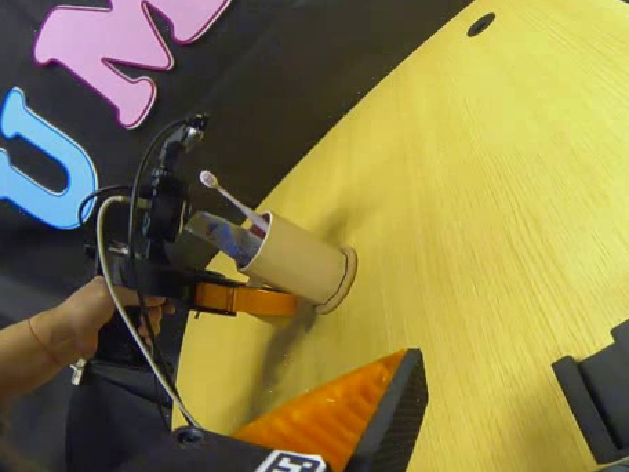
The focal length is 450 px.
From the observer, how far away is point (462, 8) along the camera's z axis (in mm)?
653

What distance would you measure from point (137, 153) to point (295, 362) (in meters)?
0.602

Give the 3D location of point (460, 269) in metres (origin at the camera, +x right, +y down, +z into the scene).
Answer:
(0.112, 0.031, 0.333)

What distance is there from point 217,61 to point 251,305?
50.2 centimetres

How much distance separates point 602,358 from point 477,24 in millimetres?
583

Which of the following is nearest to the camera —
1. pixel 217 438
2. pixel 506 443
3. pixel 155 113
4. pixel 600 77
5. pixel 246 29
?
pixel 217 438

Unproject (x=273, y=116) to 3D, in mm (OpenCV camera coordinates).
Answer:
(-89, -250, 834)

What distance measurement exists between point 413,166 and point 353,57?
0.371 meters

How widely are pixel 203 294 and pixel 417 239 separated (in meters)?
0.229

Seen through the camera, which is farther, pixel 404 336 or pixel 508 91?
pixel 508 91

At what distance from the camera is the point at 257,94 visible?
2.604ft

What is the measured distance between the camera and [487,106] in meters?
0.418

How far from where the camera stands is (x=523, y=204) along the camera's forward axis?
30.1cm

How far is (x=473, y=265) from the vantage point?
12.61 inches

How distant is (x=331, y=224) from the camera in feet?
2.004

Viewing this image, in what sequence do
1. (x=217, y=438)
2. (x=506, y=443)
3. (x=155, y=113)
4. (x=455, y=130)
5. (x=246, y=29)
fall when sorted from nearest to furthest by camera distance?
(x=217, y=438) → (x=506, y=443) → (x=455, y=130) → (x=246, y=29) → (x=155, y=113)

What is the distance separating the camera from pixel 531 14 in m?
0.440

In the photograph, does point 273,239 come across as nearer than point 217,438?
No

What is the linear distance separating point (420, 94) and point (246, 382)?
54.4 centimetres

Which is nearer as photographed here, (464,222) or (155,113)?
(464,222)

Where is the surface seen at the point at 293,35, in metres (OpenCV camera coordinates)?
(-0.063, -0.379, 0.703)

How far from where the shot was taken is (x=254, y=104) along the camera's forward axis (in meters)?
0.808

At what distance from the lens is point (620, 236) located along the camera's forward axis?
210 mm
